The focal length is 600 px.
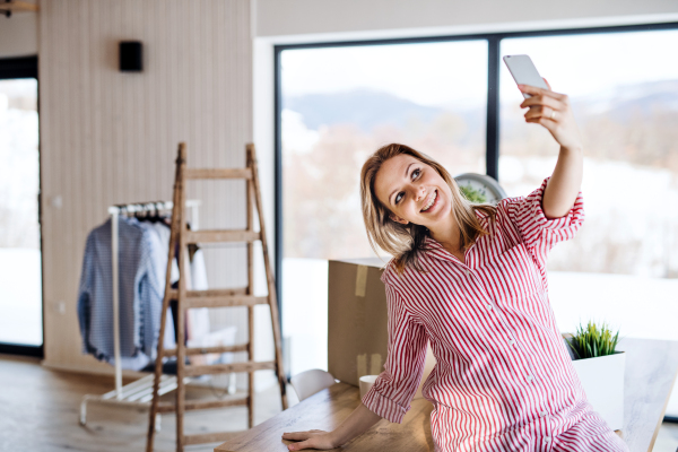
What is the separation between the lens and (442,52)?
11.9ft

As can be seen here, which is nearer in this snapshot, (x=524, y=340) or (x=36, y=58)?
(x=524, y=340)

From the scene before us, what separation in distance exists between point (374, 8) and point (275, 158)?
1.15m

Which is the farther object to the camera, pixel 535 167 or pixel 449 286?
pixel 535 167

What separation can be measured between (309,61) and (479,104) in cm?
114

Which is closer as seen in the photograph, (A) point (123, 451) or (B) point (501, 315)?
(B) point (501, 315)

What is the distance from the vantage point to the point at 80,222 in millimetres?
4238

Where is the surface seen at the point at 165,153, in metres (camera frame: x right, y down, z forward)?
(-1.15, -0.48, 3.99)

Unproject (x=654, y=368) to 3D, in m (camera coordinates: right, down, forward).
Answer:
(0.89, 0.40, 1.69)

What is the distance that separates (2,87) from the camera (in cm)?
462

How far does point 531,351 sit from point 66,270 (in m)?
3.95

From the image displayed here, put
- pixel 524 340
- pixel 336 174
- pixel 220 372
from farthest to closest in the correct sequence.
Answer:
pixel 336 174, pixel 220 372, pixel 524 340

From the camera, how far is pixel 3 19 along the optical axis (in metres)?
4.38

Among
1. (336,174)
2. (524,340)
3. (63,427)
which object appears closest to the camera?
(524,340)

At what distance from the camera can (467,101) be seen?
3609 mm

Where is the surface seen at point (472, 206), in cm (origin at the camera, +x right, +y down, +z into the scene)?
(29, -4, 133)

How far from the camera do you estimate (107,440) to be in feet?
10.3

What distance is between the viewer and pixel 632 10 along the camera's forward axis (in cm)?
313

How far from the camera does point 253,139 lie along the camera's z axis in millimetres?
3793

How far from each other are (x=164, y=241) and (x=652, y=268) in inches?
108

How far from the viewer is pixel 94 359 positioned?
4254 mm

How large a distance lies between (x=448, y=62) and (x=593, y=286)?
61.7 inches

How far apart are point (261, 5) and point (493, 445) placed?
322 centimetres
